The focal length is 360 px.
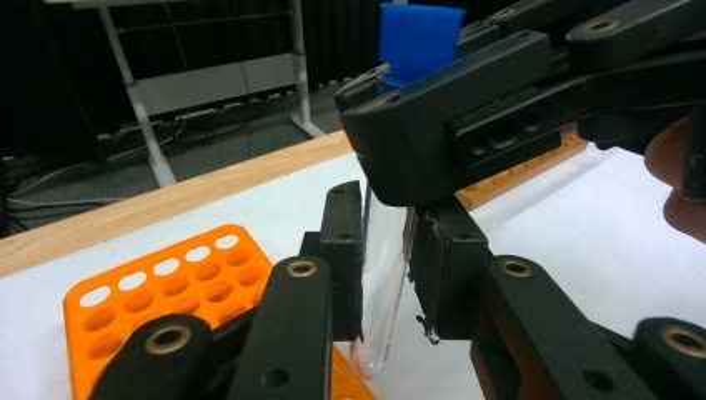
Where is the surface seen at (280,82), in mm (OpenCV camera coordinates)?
(-368, -600, 1830)

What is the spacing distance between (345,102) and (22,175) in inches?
82.79

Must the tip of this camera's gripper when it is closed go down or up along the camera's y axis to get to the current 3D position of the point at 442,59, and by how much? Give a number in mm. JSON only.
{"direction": "up", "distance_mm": 36}

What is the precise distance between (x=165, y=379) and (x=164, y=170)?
1732 millimetres

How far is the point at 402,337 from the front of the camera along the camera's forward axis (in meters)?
0.265

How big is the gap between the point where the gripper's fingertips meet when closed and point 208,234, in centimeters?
21.0

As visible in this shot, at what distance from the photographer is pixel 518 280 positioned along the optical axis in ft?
0.221

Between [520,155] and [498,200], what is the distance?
0.350m

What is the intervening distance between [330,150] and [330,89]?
2.092 meters

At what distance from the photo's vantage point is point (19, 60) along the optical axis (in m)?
1.248

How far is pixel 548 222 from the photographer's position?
36.9cm

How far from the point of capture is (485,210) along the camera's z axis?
1.265 feet

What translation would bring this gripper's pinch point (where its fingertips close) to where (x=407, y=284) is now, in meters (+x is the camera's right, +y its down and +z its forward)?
(0.036, 0.062, 0.190)

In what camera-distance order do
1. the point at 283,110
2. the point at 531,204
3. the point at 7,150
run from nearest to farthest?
the point at 531,204 → the point at 7,150 → the point at 283,110

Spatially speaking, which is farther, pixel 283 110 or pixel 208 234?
pixel 283 110

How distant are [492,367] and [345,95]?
67 millimetres

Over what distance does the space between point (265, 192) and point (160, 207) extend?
12.8 cm

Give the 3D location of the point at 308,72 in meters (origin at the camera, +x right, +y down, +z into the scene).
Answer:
(-0.290, -0.837, 2.357)

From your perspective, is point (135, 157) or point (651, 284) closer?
point (651, 284)

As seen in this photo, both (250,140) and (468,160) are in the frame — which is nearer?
(468,160)

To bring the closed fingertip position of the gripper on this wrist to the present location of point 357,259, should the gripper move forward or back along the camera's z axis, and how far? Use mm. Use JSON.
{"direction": "back", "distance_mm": 36}

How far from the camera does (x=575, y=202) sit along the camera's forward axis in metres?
0.396

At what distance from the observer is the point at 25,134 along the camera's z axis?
1.467m

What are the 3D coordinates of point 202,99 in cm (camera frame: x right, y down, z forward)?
(-68.7, -46.3, 164.1)

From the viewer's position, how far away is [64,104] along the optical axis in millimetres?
1314

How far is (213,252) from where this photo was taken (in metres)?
0.269

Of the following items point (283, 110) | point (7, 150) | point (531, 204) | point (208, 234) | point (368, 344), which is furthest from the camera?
point (283, 110)
